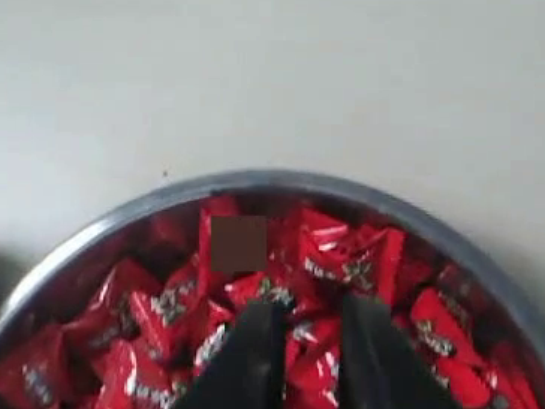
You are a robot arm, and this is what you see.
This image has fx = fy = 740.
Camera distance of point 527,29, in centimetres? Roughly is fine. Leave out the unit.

31

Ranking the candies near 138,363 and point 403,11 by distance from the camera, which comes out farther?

point 403,11

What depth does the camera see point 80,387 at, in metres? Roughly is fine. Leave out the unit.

0.29

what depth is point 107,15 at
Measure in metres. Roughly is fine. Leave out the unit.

0.36

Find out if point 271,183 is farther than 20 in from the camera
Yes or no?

No.

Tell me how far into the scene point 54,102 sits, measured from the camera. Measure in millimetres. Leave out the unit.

354

